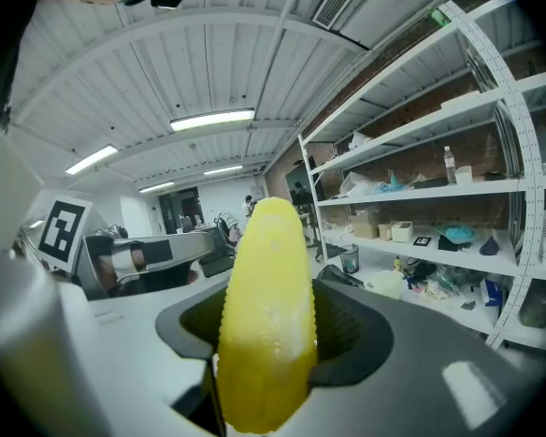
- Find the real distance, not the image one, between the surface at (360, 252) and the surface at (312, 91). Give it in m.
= 2.58
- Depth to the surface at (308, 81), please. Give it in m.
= 1.53
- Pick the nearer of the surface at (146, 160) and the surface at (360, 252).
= surface at (360, 252)
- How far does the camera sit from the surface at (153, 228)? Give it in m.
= 4.38
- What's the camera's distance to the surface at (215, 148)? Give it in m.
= 3.12
